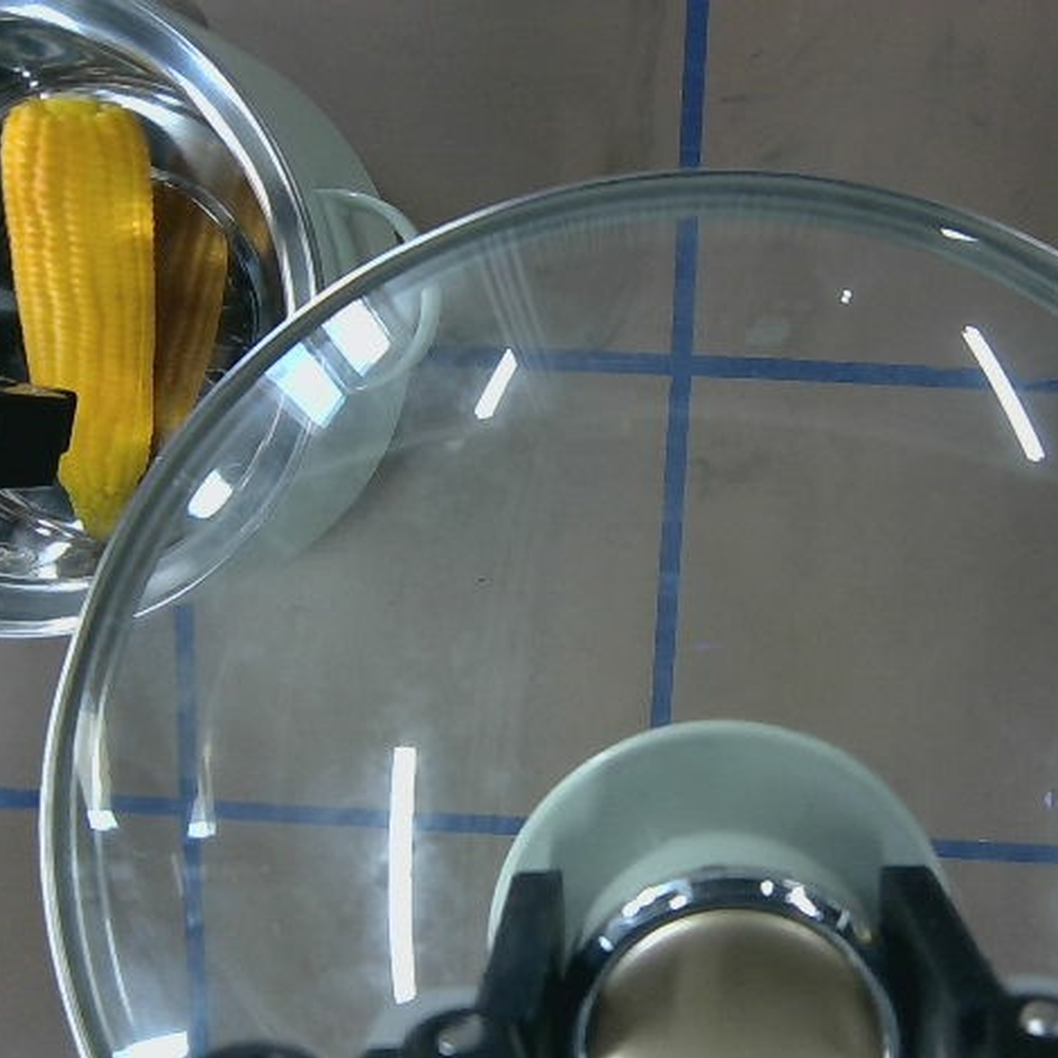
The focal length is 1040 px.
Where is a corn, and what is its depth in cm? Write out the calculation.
Position in the image: (75, 156)
Edge pixels: (71, 96), (98, 537)
Size in the image = √((98 - 71)² + (537 - 96)²) = 442 px
Physical size ≈ 16.7 cm
Distance from the camera = focal length · physical size / size in the image = 1040 · 16.7 / 442 = 39.3 cm
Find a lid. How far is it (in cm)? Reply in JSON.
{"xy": [820, 460], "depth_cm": 49.6}
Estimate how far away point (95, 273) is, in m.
0.392
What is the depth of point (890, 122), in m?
0.470
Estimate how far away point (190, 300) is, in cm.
44.4
